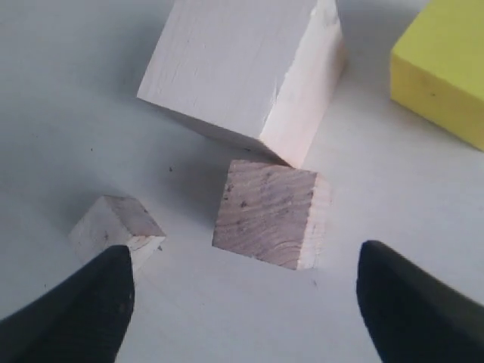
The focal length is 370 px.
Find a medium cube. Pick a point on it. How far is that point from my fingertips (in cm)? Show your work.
Where the fingertips would meet: at (245, 271), depth ≈ 12.0 cm
Medium cube: at (268, 212), depth ≈ 19.1 cm
Forward = object depth - fingertip depth = 19.1 - 12.0 = 7.1 cm
Right of the fingertips ≈ 1.3 cm
Down from the fingertips ≈ -1.0 cm
Distance = √(forward² + right² + down²) = √(7.1² + 1.3² + (-1.0)²) = 7.3 cm
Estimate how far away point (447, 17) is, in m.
0.170
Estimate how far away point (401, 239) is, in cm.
21.4
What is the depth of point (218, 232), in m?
0.200
